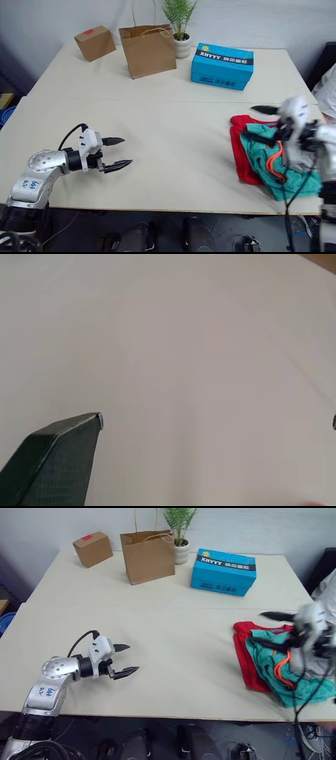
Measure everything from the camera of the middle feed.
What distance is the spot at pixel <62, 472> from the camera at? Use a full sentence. The spot at pixel <62, 472> appears at a camera distance of 7.5cm.
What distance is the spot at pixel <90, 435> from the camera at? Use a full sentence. The spot at pixel <90, 435> appears at a camera distance of 9.6cm.
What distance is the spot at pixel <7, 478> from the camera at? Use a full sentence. The spot at pixel <7, 478> appears at a camera distance of 6.5cm.
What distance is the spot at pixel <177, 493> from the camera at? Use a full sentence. The spot at pixel <177, 493> appears at a camera distance of 19.4cm.
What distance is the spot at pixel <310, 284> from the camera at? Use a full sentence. The spot at pixel <310, 284> appears at a camera distance of 40.6cm.
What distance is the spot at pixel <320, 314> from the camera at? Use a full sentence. The spot at pixel <320, 314> appears at a camera distance of 36.1cm.
